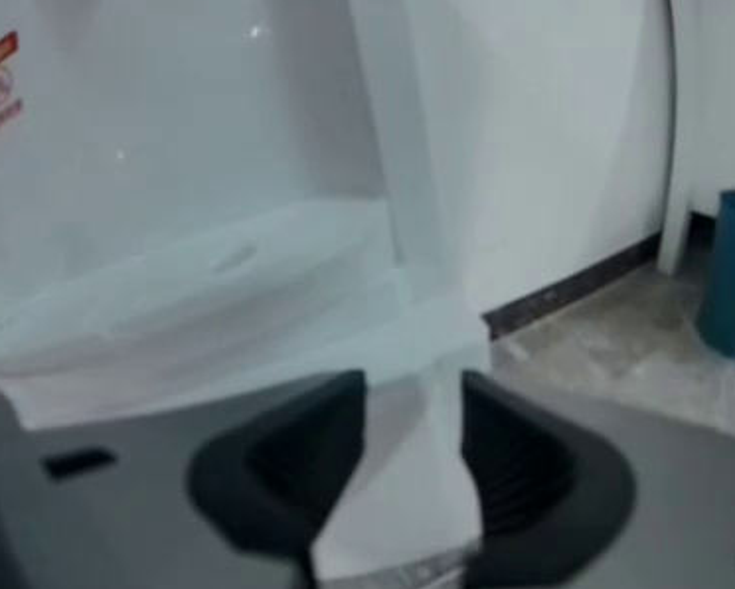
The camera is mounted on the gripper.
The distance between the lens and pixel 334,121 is 111 millimeters.
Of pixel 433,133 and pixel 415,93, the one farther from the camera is pixel 433,133.
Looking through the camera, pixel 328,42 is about 91 millimeters away.
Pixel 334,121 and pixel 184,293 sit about 89 millimeters from each other.
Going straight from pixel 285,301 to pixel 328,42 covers 102 millimeters.
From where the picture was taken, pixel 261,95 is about 109 millimeters away.
